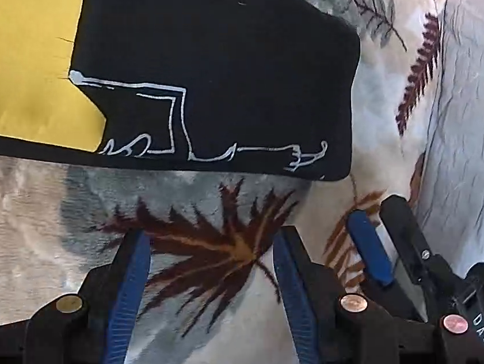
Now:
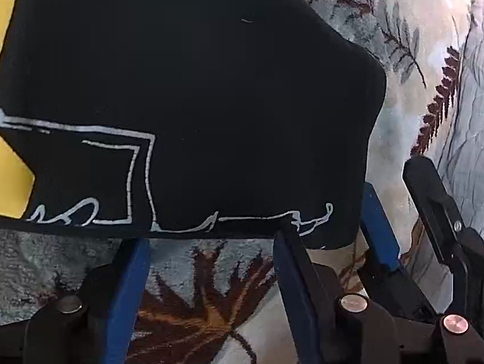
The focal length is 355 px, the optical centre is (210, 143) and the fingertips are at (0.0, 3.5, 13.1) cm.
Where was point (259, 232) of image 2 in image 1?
[269, 165]
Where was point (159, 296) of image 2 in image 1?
[196, 224]
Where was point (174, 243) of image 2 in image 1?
[205, 176]
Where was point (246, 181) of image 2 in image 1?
[251, 123]
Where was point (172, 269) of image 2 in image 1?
[205, 200]
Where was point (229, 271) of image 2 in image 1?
[249, 205]
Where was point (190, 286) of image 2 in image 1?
[220, 216]
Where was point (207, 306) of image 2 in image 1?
[234, 234]
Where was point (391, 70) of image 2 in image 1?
[368, 36]
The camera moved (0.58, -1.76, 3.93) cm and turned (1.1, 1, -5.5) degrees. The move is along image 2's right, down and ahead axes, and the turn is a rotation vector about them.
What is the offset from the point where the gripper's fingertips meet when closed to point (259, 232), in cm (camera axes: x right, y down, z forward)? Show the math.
In image 1: (269, 165)
Lens distortion: small
Corrected for the turn = (269, 165) rotated by (-1.1, -1, 5.5) degrees = (260, 177)
Disparity in y = 177 - 232 = -55 px
Pixels from centre = 177 - 143 = 34 px
Depth = (focal length · move down - pixels from centre · move ahead) / disparity = (355 · (-1.76) - 34 · 3.93) / (-55) = (-624.8 - 133.62) / (-55) = -758.42 / (-55) = 13.8 cm
Right of the camera = (x - centre x) · depth / focal length = (259 - 210) · 13.8 / 355 = 1.9 cm
Down from the camera = (y - centre y) · depth / focal length = (232 - 143) · 13.8 / 355 = 3.5 cm
From the fingertips = (right, down, depth) - fingertips = (1.9, 3.5, 13.8) - (0.0, 3.5, 13.1) = (1.9, 0.0, 0.7) cm
Is that point where the fingertips would close? maybe
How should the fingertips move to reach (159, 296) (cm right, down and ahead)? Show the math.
In image 1: (196, 224)
Lens distortion: too large to triangulate
Depth by eye ≈ 12.3 cm
Right of the camera ≈ -1.9 cm
Down from the camera ≈ 5.7 cm
From the fingertips = (right, down, depth) - fingertips = (-1.9, 5.7, 12.3) - (0.0, 3.5, 13.1) = (-1.9, 2.2, -0.8) cm
Is that point where the fingertips would close? no
